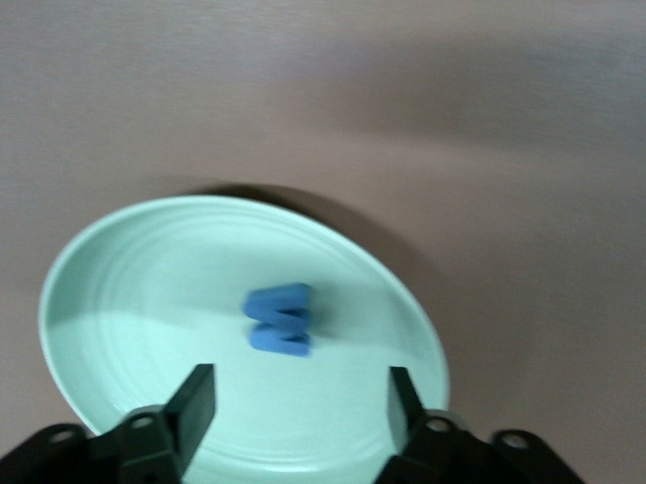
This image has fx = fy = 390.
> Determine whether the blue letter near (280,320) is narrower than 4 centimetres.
Yes.
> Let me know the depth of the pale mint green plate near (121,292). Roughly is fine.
19 centimetres.
